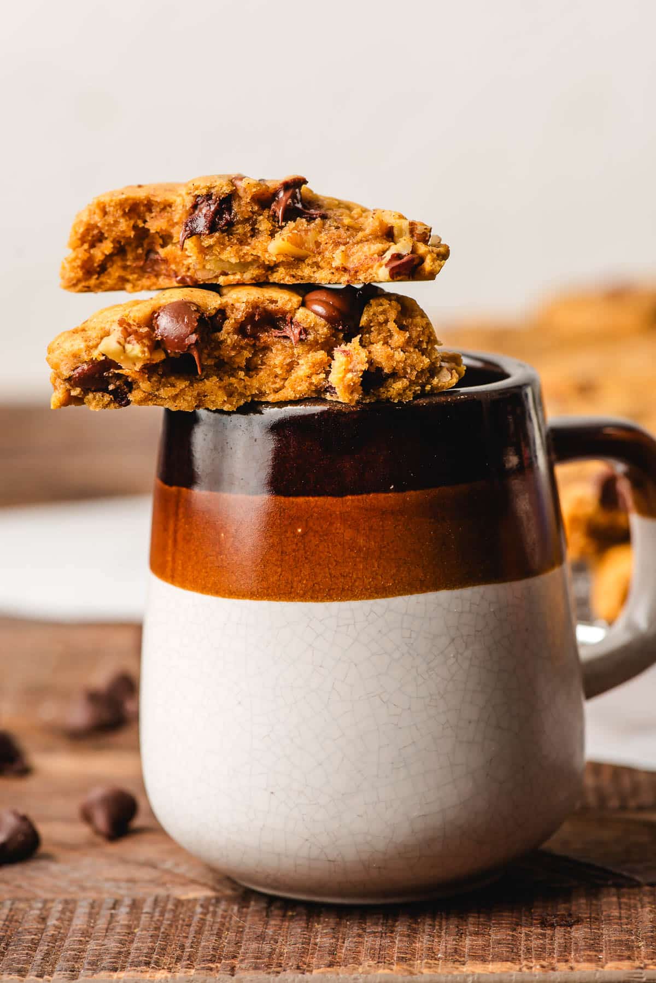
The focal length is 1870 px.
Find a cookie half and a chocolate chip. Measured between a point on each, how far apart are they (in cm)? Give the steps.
Cookie half: at (252, 350), depth ≈ 37.6 cm
Chocolate chip: at (179, 328), depth ≈ 36.6 cm
Difference in the image plane ≈ 1.4 cm
Depth difference = 37.6 - 36.6 = 1.0 cm
Distance = √(difference in the image plane² + depth difference²) = √(1.4² + 1.0²) = 1.7 cm
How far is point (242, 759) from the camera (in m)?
0.390
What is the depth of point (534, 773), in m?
0.397
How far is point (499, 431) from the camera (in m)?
0.389
